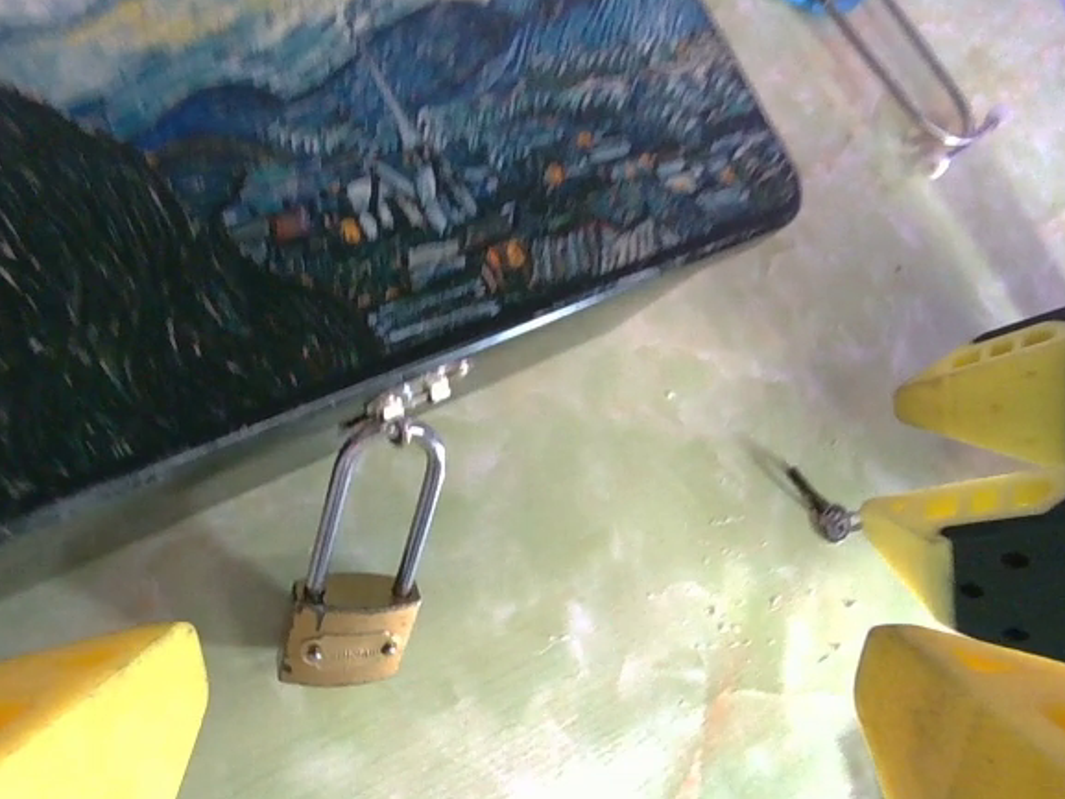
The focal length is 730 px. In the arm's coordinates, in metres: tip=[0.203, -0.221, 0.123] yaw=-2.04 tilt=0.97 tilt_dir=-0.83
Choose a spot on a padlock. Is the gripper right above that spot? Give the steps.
Padlock: pixel (351, 626)
Spot straight below the gripper: (358, 638)
Error right in the image ≈ -0.001 m
Error up in the image ≈ 0.003 m
Image right, in the arm's axes = (cos(yaw), sin(yaw)) = (cos(-2.04), sin(-2.04)) = (-0.452, -0.892)
Image up, in the arm's axes = (-sin(yaw), cos(yaw)) = (0.892, -0.452)
Move = error right · image right + error up · image up = -0.001 · (-0.452, -0.892) + 0.003 · (0.892, -0.452) = (0.003, 0.000) m
Goal = tip + move = (0.203, -0.221) + (0.003, 0.000) = (0.206, -0.221) m
Length of the move = √(0.003² + 0.000²) = 0.003 m
Lined up (within 0.02 m)? 0.003 < 0.02, so yes
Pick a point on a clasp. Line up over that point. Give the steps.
Clasp: pixel (406, 390)
Spot straight below the gripper: (358, 638)
Error right in the image ≈ -0.010 m, after correcting for the viewing angle (in raw pixels, the point is right of the landing spot)
Error up in the image ≈ 0.041 m
Image right, in the arm's axes = (cos(yaw), sin(yaw)) = (cos(-2.04), sin(-2.04)) = (-0.452, -0.892)
Image up, in the arm's axes = (-sin(yaw), cos(yaw)) = (0.892, -0.452)
Move = error right · image right + error up · image up = -0.010 · (-0.452, -0.892) + 0.041 · (0.892, -0.452) = (0.041, -0.010) m
Goal = tip + move = (0.203, -0.221) + (0.041, -0.010) = (0.244, -0.231) m
Length of the move = √(0.041² + (-0.010)²) = 0.042 m
Lined up to begin with (within 0.02 m)? 0.042 ≥ 0.02, so no
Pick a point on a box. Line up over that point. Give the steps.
Box: pixel (263, 168)
Spot straight below the gripper: (358, 638)
Error right in the image ≈ -0.040 m
Error up in the image ≈ 0.073 m
Image right, in the arm's axes = (cos(yaw), sin(yaw)) = (cos(-2.04), sin(-2.04)) = (-0.452, -0.892)
Image up, in the arm's axes = (-sin(yaw), cos(yaw)) = (0.892, -0.452)
Move = error right · image right + error up · image up = -0.040 · (-0.452, -0.892) + 0.073 · (0.892, -0.452) = (0.083, 0.003) m
Goal = tip + move = (0.203, -0.221) + (0.083, 0.003) = (0.286, -0.218) m
Length of the move = √(0.083² + 0.003²) = 0.083 m
Lined up to begin with (within 0.02 m)? 0.083 ≥ 0.02, so no
